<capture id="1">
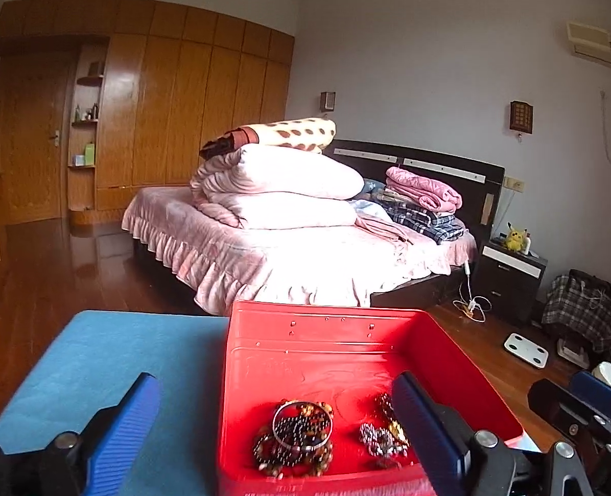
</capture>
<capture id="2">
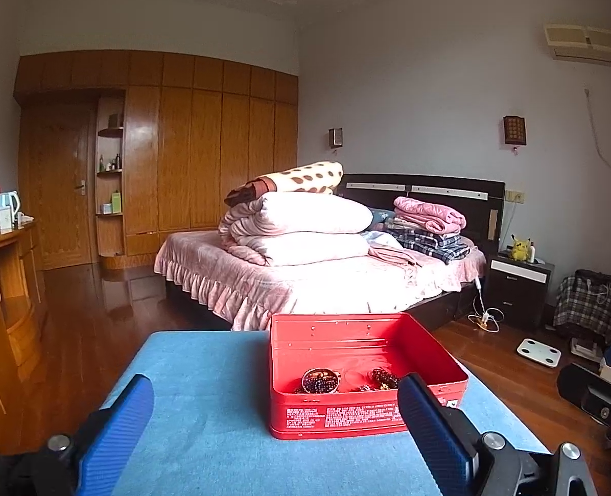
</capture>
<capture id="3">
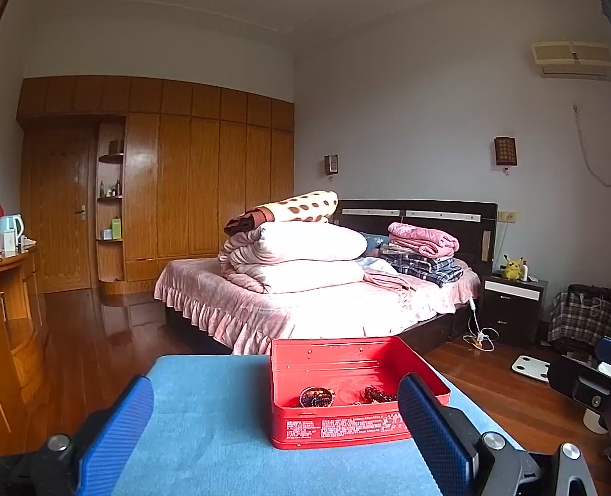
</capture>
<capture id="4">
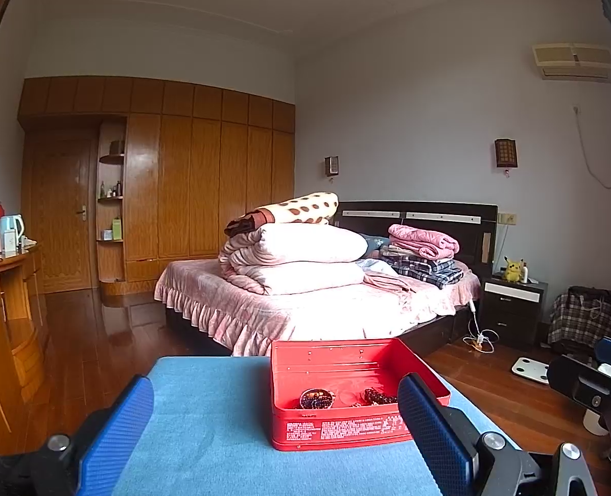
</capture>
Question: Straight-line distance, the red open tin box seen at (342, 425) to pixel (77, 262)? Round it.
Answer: ~3.9 m

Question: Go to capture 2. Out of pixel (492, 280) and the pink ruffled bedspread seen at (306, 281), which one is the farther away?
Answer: pixel (492, 280)

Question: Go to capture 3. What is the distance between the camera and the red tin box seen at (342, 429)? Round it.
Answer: ~0.3 m

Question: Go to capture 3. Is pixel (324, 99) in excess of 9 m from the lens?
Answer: no

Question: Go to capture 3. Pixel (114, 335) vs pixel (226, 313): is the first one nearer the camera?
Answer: no

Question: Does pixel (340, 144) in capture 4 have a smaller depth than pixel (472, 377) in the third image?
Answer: no

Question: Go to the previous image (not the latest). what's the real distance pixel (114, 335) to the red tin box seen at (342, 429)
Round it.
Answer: ~2.2 m

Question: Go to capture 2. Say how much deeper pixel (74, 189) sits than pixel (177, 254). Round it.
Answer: ~0.9 m

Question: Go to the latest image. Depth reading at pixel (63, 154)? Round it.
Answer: ~2.8 m

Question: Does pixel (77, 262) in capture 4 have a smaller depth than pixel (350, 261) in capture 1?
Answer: no

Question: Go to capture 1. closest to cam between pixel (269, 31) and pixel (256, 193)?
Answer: pixel (256, 193)

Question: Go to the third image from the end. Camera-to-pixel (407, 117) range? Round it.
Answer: ~2.9 m

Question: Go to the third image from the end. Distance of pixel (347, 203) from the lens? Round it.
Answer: ~1.6 m

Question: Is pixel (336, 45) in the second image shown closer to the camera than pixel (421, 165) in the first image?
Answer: no

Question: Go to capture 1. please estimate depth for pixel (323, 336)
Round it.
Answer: ~0.4 m

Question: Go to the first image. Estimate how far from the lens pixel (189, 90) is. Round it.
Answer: ~3.0 m

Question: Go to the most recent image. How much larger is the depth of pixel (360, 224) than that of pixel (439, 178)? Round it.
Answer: ~0.7 m

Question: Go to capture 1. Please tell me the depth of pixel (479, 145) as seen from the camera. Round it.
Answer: ~2.2 m

